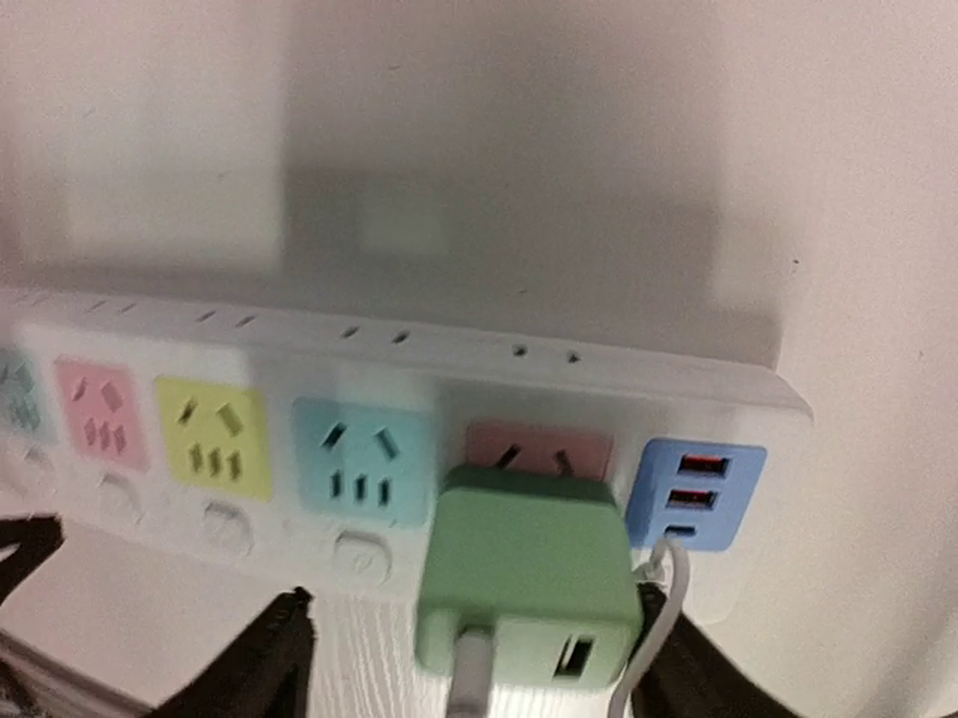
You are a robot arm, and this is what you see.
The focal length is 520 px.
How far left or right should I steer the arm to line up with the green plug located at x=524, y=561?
1 cm to the right
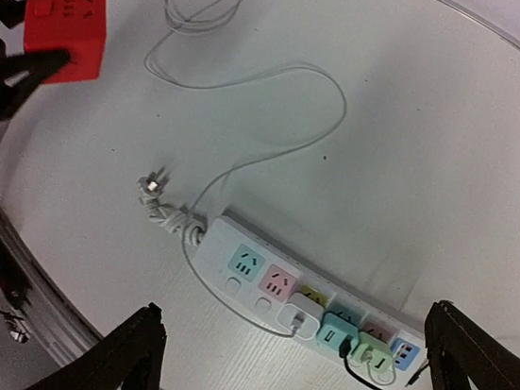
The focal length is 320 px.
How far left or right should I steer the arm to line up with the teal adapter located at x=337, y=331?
4 cm to the right
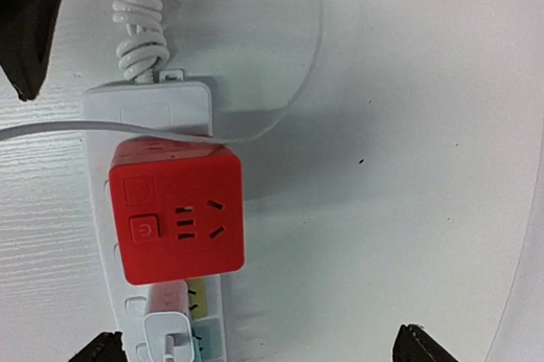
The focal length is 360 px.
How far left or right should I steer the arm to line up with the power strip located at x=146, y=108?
6 cm to the left
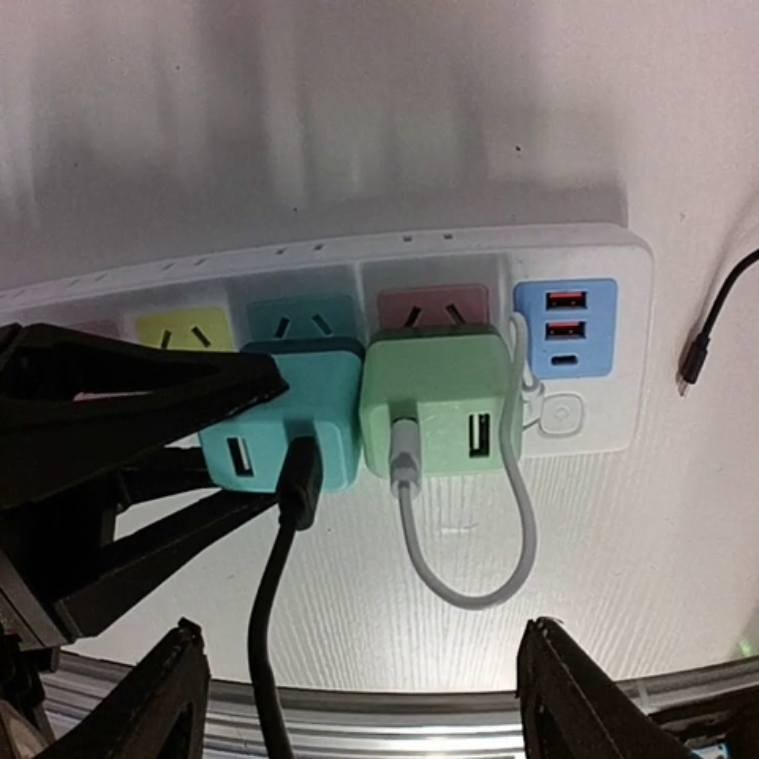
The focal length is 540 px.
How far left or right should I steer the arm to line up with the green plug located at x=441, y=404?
2 cm to the right
